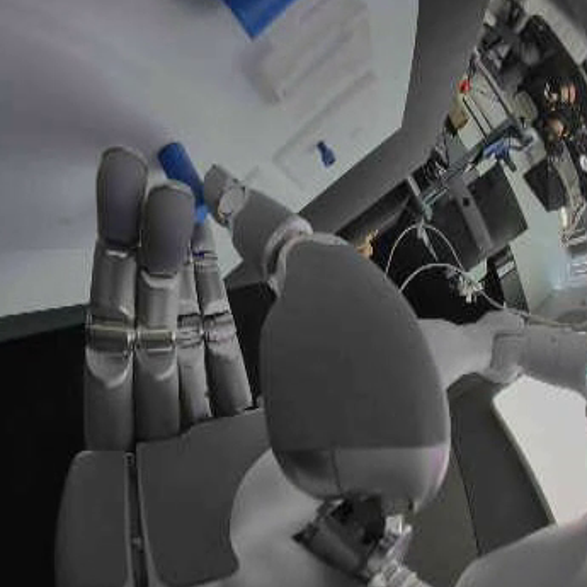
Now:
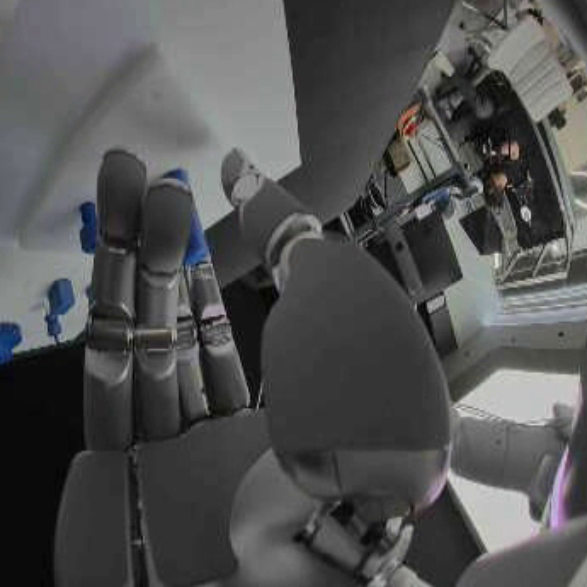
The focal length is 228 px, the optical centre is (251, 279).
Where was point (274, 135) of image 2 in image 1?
[395, 110]
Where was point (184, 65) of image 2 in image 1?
[377, 78]
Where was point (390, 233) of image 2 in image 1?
[456, 191]
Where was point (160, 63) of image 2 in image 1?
[372, 77]
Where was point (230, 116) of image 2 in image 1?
[383, 101]
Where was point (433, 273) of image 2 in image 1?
[500, 227]
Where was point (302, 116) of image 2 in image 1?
[407, 98]
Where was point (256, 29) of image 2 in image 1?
[402, 61]
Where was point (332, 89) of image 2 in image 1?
[423, 81]
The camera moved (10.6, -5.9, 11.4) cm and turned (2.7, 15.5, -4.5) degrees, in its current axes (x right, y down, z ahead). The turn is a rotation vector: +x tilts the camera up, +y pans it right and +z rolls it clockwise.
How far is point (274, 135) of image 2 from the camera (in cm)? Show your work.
Match in image 1: (395, 110)
Lens distortion: too large to triangulate
Depth by eye ~ 15.5 cm
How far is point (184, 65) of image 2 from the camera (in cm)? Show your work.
Match in image 1: (377, 78)
Lens distortion: too large to triangulate
Depth by eye ~ 7.7 cm
